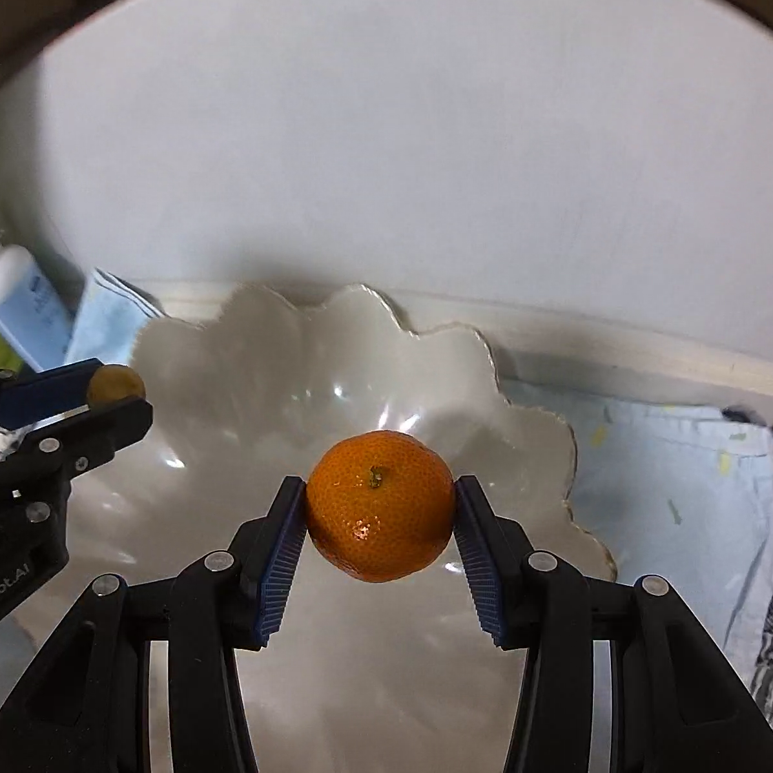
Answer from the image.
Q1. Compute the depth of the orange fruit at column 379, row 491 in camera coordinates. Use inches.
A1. around 4.0 inches

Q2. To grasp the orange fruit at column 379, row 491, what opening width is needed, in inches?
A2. around 1.6 inches

